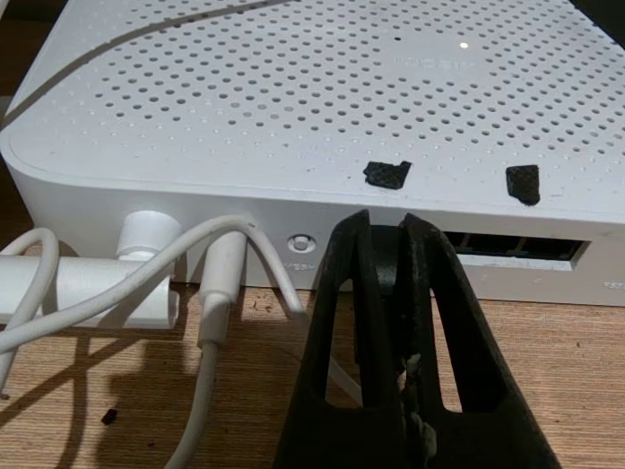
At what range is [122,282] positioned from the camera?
0.112 metres

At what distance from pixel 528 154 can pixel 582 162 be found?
0.013 m

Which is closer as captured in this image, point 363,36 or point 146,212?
point 146,212

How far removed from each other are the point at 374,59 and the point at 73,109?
7.5 cm

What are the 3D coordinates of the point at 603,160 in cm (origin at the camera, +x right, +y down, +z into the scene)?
(6.9, -1.7, 13.7)

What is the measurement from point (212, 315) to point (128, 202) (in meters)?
0.032

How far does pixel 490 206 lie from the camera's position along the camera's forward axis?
0.126 metres

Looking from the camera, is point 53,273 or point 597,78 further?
point 597,78

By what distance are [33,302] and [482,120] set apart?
0.107m

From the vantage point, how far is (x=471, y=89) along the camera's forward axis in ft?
0.491

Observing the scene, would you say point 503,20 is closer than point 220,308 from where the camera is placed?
No

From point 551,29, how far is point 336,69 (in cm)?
6.8

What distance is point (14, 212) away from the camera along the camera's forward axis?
0.518 feet

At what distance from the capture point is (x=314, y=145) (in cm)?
13.3

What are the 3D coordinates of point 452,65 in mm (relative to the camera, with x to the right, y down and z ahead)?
(37, -45, 156)

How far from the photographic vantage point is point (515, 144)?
0.137 m

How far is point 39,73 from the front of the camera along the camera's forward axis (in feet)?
0.479

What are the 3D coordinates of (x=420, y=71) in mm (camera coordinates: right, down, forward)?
(28, -42, 153)

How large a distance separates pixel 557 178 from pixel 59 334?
0.399 feet

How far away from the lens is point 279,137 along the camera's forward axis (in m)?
0.134

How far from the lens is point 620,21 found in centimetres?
16.3
